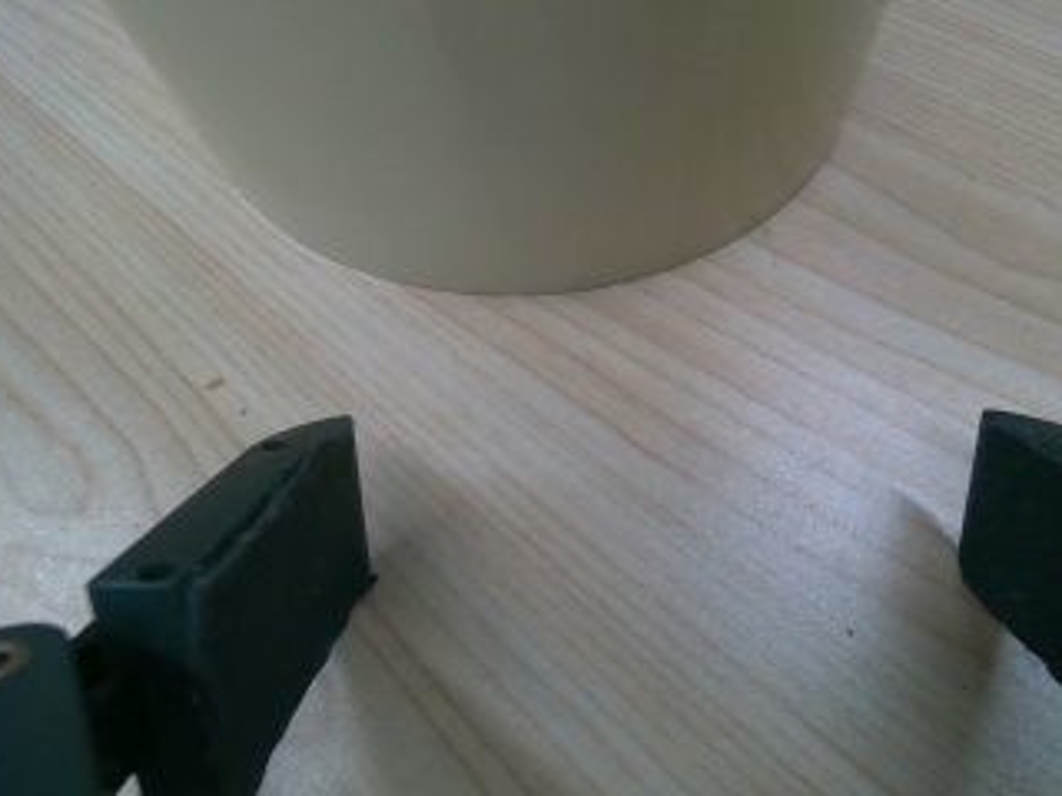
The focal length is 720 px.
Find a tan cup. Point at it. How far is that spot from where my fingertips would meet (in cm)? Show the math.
Where the fingertips would meet: pixel (659, 439), depth ≈ 11.2 cm
Tan cup: pixel (489, 144), depth ≈ 9.3 cm
Ahead = object depth - fingertip depth = 9.3 - 11.2 = -1.9 cm
Right of the fingertips ≈ -2.3 cm
Down from the fingertips ≈ -3.9 cm
Total distance = √(ahead² + right² + down²) = √((-1.9)² + (-2.3)² + (-3.9)²) = 4.9 cm
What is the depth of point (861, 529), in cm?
10.2
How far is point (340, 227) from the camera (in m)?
0.114
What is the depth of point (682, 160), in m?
0.103
